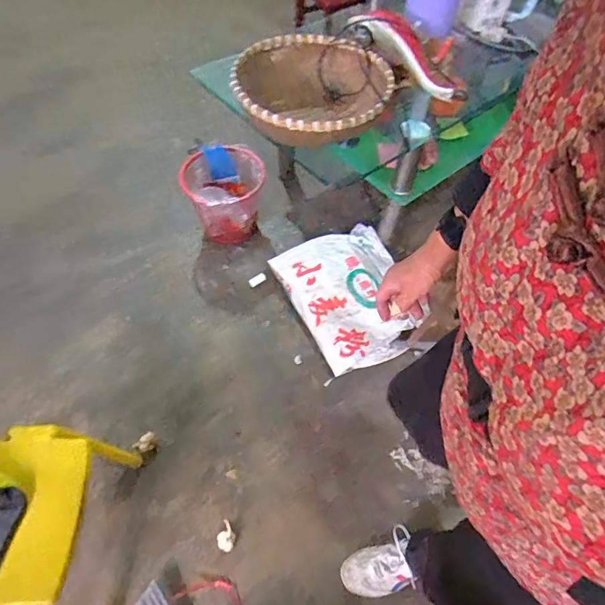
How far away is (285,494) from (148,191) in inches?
48.11

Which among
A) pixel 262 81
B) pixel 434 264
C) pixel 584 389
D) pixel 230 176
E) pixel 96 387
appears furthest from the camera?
pixel 230 176

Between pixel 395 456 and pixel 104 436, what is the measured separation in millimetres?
710

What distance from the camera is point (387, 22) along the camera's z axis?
121.2cm

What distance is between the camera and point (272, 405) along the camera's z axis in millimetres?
1222

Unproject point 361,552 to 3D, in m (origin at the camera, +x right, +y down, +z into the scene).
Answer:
(0.126, 0.532, 0.991)

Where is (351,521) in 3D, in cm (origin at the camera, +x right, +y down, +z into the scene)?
(11.1, 50.0, 106.3)

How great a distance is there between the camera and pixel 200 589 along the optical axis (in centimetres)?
96.4

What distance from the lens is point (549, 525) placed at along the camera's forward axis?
9.08 inches

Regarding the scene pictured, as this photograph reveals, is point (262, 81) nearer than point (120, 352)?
Yes

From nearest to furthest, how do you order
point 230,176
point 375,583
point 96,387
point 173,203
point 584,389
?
point 584,389
point 375,583
point 96,387
point 230,176
point 173,203

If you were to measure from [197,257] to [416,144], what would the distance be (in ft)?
2.520

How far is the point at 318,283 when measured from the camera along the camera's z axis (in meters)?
1.338

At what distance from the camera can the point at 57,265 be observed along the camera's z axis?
1537 mm

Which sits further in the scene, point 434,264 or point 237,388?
point 237,388

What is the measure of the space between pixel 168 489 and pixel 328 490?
378 millimetres

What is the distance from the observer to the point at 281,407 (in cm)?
121.8

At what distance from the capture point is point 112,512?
1.060 metres

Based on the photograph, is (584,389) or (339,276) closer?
(584,389)

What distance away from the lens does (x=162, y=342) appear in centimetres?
134.3

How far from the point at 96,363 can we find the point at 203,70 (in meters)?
0.838

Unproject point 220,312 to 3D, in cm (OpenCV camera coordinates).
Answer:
(-24.8, 3.1, 140.8)

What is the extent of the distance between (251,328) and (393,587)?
74.6 cm
